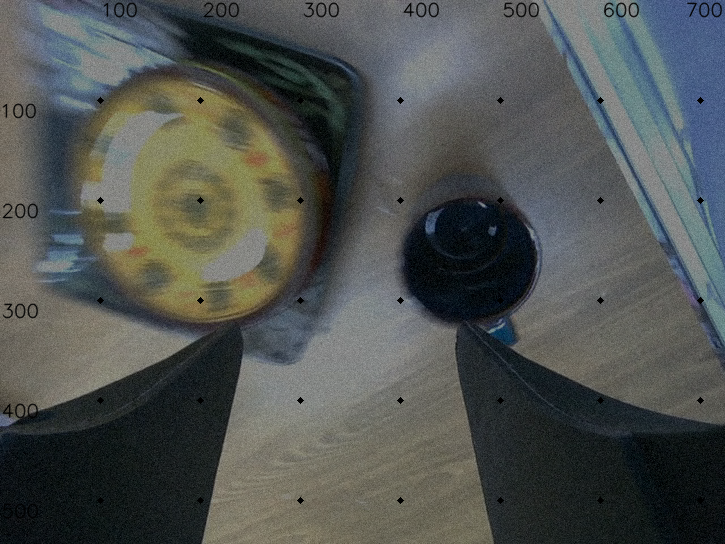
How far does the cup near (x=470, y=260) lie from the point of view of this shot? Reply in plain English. I'd say 10.3 inches.
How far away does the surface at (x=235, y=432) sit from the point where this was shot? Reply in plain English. Maybe 14.2 inches.
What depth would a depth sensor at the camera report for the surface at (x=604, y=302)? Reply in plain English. Somewhere near 11.0 inches.
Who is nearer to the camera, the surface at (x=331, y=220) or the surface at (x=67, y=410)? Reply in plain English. I'd say the surface at (x=67, y=410).
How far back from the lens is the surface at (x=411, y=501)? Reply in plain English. It's about 14.1 inches away.
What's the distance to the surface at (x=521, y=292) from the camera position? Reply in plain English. 8.0 inches, roughly.
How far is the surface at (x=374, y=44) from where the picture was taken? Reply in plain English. Roughly 9.8 inches from the viewpoint.
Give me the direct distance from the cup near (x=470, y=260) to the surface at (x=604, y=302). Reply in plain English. 3.7 inches or so.
